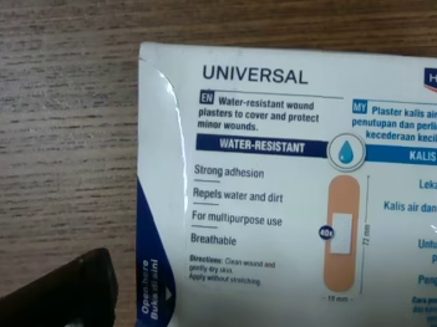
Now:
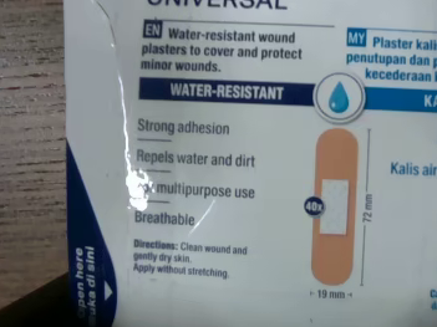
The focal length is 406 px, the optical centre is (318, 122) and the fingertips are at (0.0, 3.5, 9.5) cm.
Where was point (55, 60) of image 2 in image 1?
[108, 104]
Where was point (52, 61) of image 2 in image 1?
[106, 105]
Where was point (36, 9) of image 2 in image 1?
[94, 62]
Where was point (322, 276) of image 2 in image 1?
[331, 285]
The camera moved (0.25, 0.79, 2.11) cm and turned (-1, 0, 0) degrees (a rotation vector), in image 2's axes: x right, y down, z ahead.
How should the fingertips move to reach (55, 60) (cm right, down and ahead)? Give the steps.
In image 1: (108, 104)
Lens distortion: small
With the camera's turn undone = (108, 104) rotated by (1, 0, 0) degrees = (108, 97)
Disparity in x = 108 - 55 = 53 px
Pixels from centre = 108 - 318 = -210 px
Depth = (focal length * move right - pixels from centre * move ahead) / disparity = (406 * 0.25 - (-210) * 2.11) / 53 = (101.5 - (-443.1)) / 53 = 544.6 / 53 = 10.3 cm
Right of the camera = (x - centre x) * depth / focal length = (55 - 318) * 10.3 / 406 = -6.7 cm
Down from the camera = (y - centre y) * depth / focal length = (60 - 122) * 10.3 / 406 = -1.6 cm
From the fingertips = (right, down, depth) - fingertips = (-6.7, -1.6, 10.3) - (0.0, 3.5, 9.5) = (-6.7, -5.1, 0.8) cm
Would closing now pinch that exact spot? no
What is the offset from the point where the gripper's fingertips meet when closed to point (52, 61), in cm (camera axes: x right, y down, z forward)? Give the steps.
In image 1: (106, 105)
Lens distortion: small
With the camera's turn undone = (106, 105) rotated by (1, 0, 0) degrees = (106, 98)
Disparity in x = 106 - 52 = 54 px
Pixels from centre = 106 - 318 = -212 px
Depth = (focal length * move right - pixels from centre * move ahead) / disparity = (406 * 0.25 - (-212) * 2.11) / 54 = (101.5 - (-447.32)) / 54 = 548.82 / 54 = 10.2 cm
Right of the camera = (x - centre x) * depth / focal length = (52 - 318) * 10.2 / 406 = -6.7 cm
Down from the camera = (y - centre y) * depth / focal length = (61 - 122) * 10.2 / 406 = -1.5 cm
From the fingertips = (right, down, depth) - fingertips = (-6.7, -1.5, 10.2) - (0.0, 3.5, 9.5) = (-6.7, -5.0, 0.7) cm
Would closing now pinch that exact spot? no
